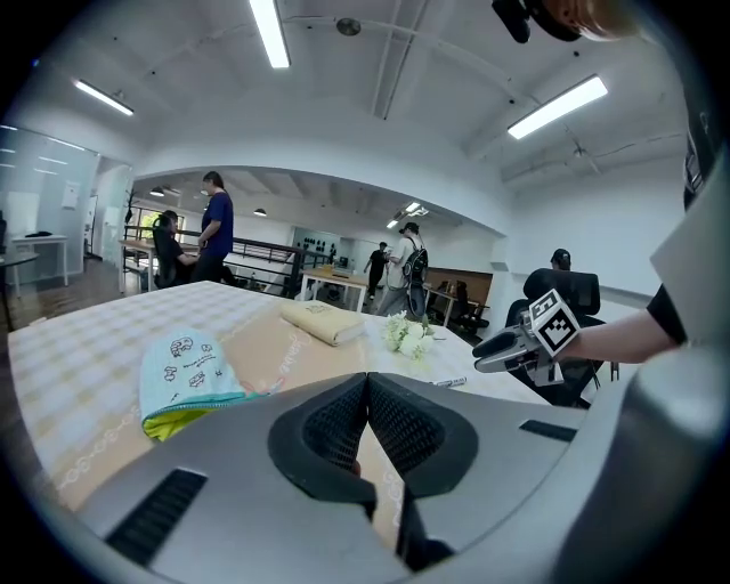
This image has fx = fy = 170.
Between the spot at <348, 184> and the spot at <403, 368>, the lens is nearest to the spot at <403, 368>.
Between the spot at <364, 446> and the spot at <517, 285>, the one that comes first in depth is the spot at <364, 446>.
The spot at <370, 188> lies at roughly 8 feet from the camera.
